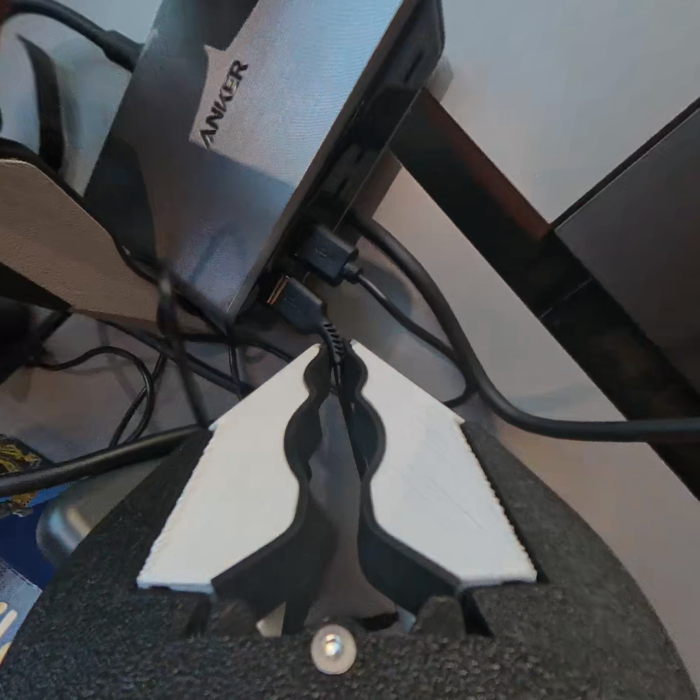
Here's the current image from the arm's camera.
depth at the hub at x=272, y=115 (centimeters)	11.9
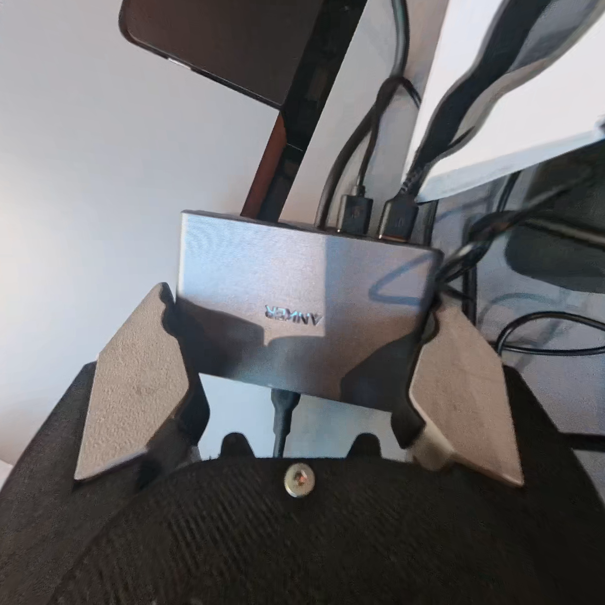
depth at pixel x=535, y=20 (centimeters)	7.0
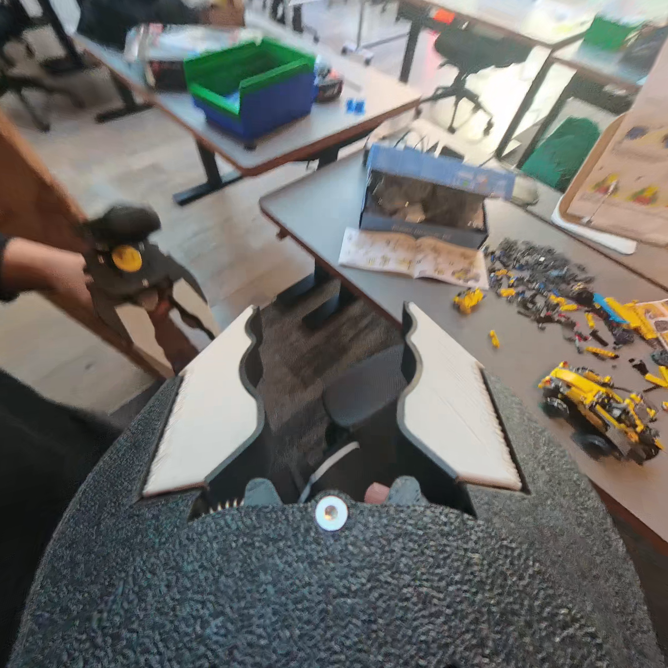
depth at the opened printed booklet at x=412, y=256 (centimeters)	69.5
